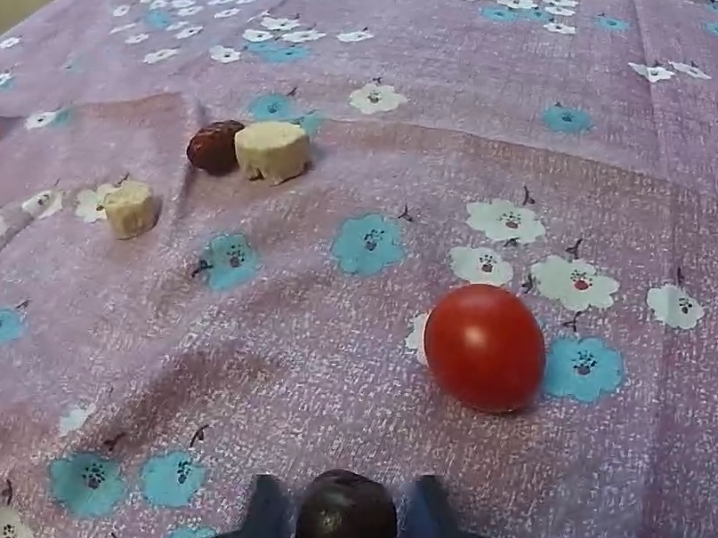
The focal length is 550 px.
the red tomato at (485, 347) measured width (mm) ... 31
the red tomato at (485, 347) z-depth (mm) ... 124
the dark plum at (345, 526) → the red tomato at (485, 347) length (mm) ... 52
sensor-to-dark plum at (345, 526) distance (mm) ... 107
